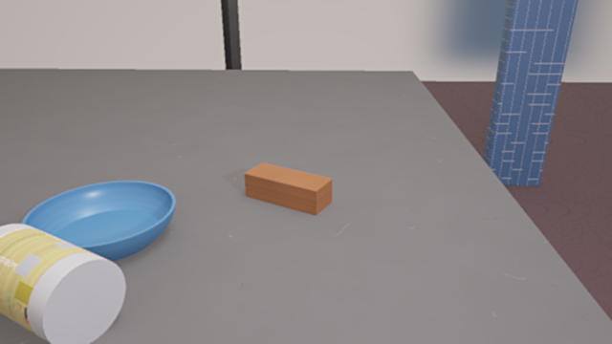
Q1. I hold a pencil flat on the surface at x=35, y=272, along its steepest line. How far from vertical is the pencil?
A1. 59°

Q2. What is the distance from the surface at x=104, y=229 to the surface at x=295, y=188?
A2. 17.8 cm

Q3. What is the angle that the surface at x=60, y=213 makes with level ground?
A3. 55°

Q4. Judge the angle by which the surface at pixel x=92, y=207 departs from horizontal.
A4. 48°

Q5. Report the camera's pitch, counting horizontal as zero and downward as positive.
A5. 23°

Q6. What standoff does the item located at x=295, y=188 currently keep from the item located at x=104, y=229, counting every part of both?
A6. 7.7 cm

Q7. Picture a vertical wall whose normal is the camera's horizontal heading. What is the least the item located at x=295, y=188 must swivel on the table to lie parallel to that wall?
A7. 31°

